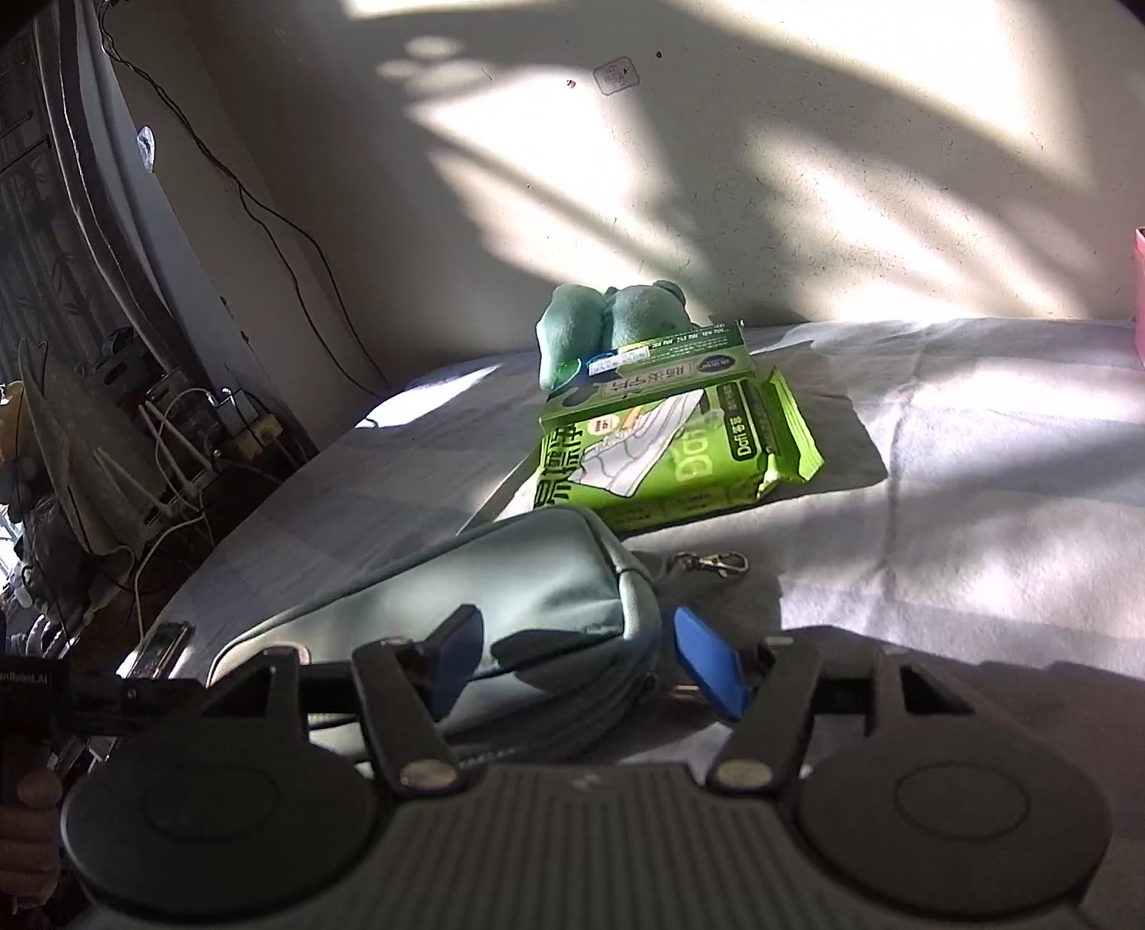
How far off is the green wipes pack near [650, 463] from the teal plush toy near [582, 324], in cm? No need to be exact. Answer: 17 cm
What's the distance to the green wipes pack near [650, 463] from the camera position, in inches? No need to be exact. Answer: 9 in
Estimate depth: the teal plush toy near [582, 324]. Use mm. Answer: 356 mm
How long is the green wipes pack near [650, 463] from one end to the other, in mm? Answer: 127 mm
